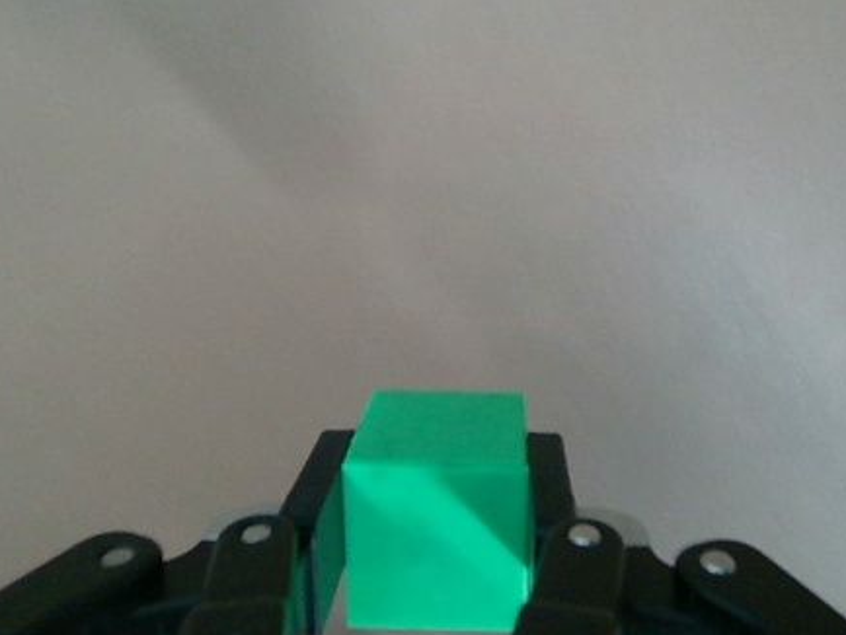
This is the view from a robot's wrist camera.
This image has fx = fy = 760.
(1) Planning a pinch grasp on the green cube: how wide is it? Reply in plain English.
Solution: Close to 0.033 m.
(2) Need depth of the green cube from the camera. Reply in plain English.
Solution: Approximately 0.134 m.
